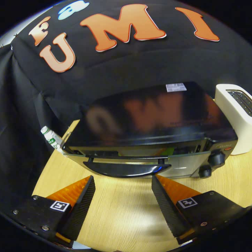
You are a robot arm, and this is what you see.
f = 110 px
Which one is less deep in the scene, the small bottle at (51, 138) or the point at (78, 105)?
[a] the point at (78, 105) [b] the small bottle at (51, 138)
[b] the small bottle at (51, 138)
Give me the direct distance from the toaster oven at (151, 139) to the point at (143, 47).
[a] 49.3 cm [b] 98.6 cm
[a] 49.3 cm
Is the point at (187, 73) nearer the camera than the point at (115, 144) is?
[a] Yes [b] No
[b] No
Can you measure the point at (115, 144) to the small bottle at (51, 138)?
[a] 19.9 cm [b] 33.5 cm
[b] 33.5 cm
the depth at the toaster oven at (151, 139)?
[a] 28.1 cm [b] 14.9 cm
[b] 14.9 cm
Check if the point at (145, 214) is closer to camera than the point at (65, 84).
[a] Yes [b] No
[a] Yes
